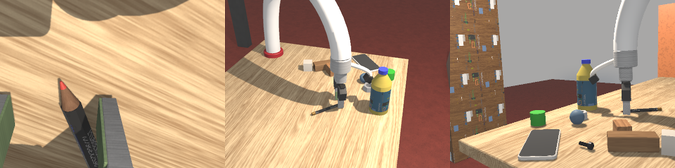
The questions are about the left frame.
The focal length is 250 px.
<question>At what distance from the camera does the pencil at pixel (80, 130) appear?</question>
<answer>12.3 cm</answer>
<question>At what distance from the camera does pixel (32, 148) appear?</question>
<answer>14.4 cm</answer>
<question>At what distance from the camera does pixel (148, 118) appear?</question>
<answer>13.7 cm</answer>
